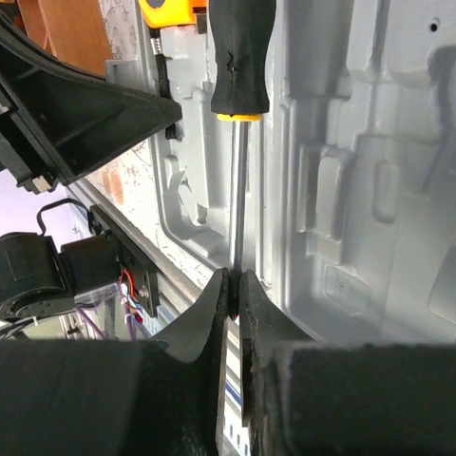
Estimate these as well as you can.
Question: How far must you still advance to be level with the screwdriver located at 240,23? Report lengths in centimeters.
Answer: 2.8

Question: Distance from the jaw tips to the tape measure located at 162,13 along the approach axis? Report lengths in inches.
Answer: 5.0

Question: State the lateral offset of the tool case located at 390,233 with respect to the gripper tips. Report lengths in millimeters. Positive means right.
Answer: 56

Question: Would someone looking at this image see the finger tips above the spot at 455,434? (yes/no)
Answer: yes

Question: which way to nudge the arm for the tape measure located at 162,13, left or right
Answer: left

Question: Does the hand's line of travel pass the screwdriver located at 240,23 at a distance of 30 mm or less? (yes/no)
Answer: no

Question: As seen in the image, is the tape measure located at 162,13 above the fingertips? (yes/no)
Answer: yes

